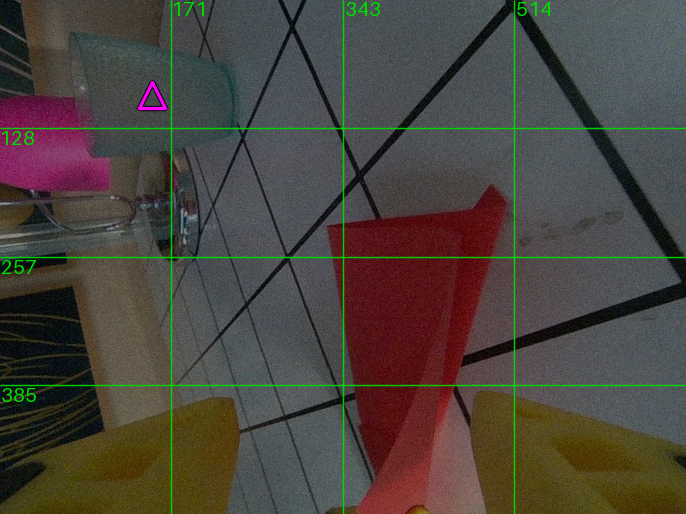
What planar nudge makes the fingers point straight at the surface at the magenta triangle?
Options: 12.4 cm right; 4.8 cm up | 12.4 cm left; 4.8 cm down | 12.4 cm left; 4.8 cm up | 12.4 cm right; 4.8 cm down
12.4 cm left; 4.8 cm up
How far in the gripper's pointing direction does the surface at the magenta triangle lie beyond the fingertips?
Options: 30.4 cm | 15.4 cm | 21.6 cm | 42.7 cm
21.6 cm
